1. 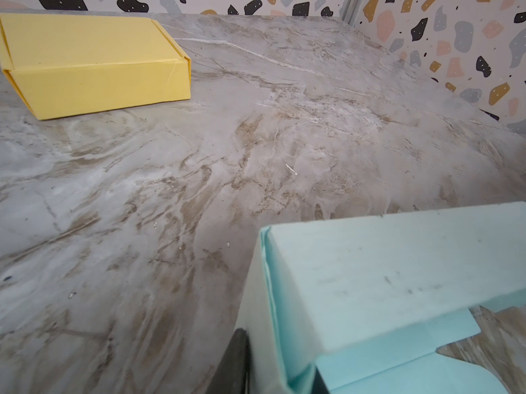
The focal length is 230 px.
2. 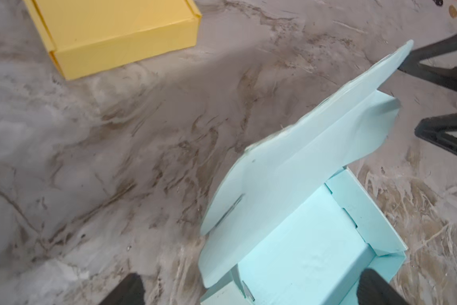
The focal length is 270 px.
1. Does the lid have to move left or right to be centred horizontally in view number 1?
Right
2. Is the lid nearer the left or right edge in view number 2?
Right
